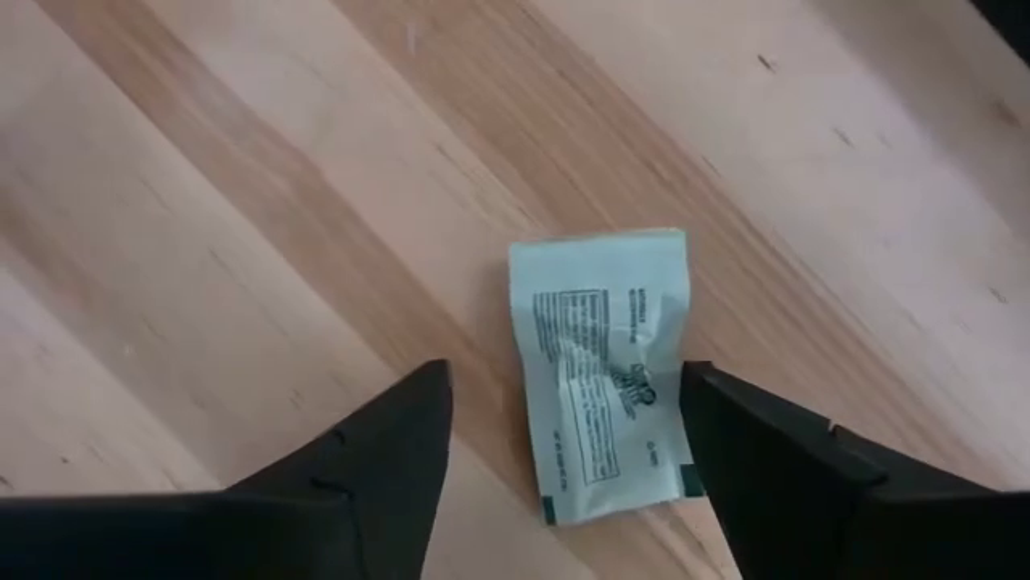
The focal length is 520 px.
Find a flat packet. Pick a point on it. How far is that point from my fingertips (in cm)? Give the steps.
Where the fingertips would meet: pixel (574, 381), depth ≈ 10.9 cm
Flat packet: pixel (604, 374), depth ≈ 9.8 cm
Forward = object depth − fingertip depth = 9.8 − 10.9 = -1.1 cm
Right of the fingertips ≈ 0.5 cm
Down from the fingertips ≈ -0.3 cm
Distance = √(forward² + right² + down²) = √((-1.1)² + 0.5² + (-0.3)²) = 1.2 cm
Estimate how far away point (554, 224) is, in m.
0.099
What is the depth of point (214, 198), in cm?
9.6
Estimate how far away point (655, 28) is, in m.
0.097
